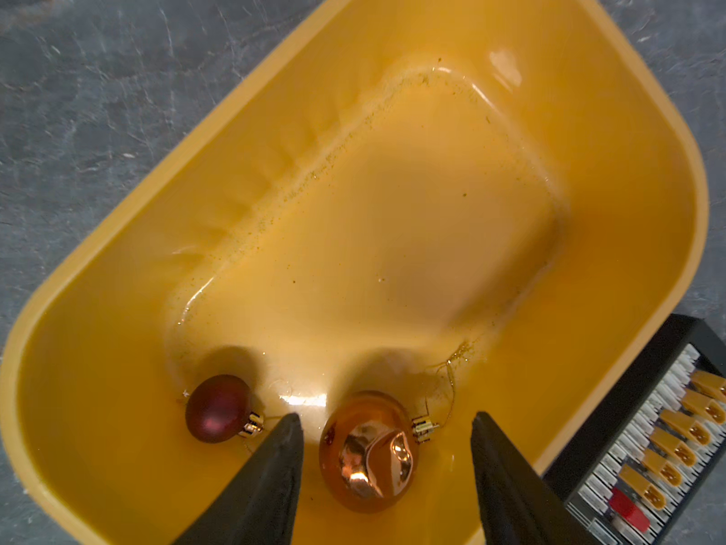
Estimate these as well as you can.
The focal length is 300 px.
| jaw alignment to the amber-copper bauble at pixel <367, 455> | 1.0 cm to the left, 4.0 cm down |
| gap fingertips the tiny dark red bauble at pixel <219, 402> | 9.1 cm |
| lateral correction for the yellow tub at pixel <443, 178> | right |
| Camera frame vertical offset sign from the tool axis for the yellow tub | up |
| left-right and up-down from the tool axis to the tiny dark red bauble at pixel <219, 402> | 7.9 cm to the left, 2.8 cm down |
